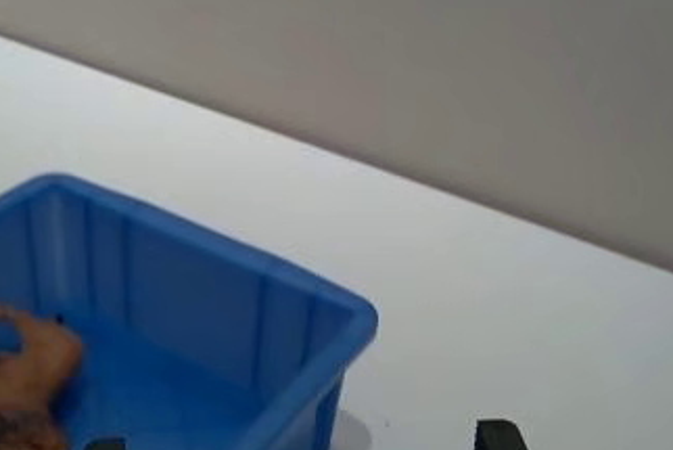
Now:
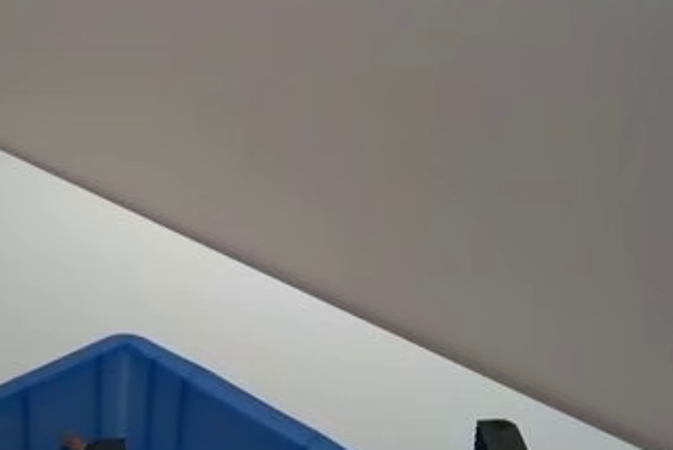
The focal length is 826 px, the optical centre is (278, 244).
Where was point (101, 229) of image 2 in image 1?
[12, 72]
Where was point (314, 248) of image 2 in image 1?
[250, 70]
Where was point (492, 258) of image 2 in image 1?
[444, 61]
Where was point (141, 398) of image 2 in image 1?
[78, 242]
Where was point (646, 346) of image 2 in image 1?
[611, 140]
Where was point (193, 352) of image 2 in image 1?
[130, 192]
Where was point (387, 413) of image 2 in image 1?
[346, 235]
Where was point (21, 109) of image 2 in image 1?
out of view
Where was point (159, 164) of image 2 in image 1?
out of view
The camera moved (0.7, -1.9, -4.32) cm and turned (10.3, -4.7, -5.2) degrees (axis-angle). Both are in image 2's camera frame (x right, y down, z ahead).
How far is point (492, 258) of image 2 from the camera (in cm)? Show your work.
In image 1: (444, 61)
Lens distortion: small
Corrected for the turn = (444, 61) rotated by (-10.3, 4.7, 5.2) degrees = (521, 229)
Disparity in x = 521 − 492 = 29 px
Pixels from centre = 521 − 278 = 243 px
Depth = (focal length × move right − pixels from centre × move ahead) / disparity = (826 × 0.7 − 243 × (-4.32)) / 29 = (578.2 − (-1049.76)) / 29 = 1627.96 / 29 = 56.1 cm
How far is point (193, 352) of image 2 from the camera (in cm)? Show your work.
In image 1: (130, 192)
Lens distortion: small
Corrected for the turn = (130, 192) rotated by (-10.3, 4.7, 5.2) degrees = (197, 331)
Disparity in y = 331 − 352 = -21 px
Pixels from centre = 331 − 244 = 87 px
Depth = (focal length × move down − pixels from centre × move ahead) / disparity = (826 × (-1.9) − 87 × (-4.32)) / (-21) = (-1569.4 − (-375.84)) / (-21) = -1193.56 / (-21) = 56.8 cm
